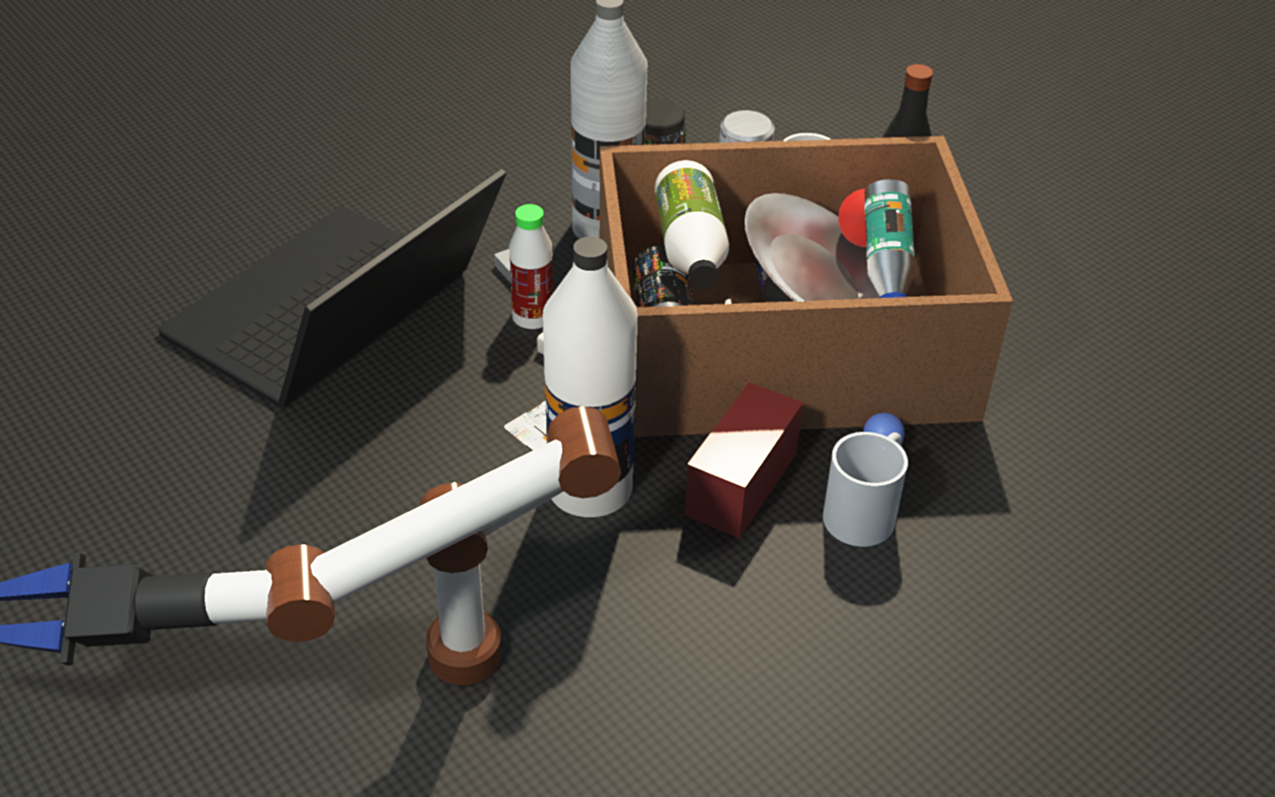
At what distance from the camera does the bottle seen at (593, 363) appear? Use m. The camera sees the bottle seen at (593, 363) at a depth of 1.39 meters.
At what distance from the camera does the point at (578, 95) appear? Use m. The camera sees the point at (578, 95) at a depth of 1.73 meters.
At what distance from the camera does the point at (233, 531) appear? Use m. The camera sees the point at (233, 531) at a depth of 1.51 meters.
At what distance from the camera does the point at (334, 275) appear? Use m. The camera sees the point at (334, 275) at a depth of 1.79 meters.
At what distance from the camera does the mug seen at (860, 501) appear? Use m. The camera sees the mug seen at (860, 501) at a depth of 1.47 meters.
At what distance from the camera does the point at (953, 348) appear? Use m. The camera sees the point at (953, 348) at a depth of 1.57 meters.
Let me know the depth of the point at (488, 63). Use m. The picture puts the point at (488, 63) at a depth of 2.17 meters.
